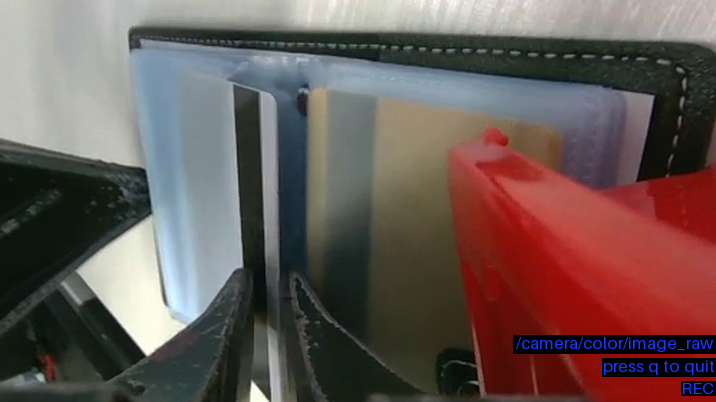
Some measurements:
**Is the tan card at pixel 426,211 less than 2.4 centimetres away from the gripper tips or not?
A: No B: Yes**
A

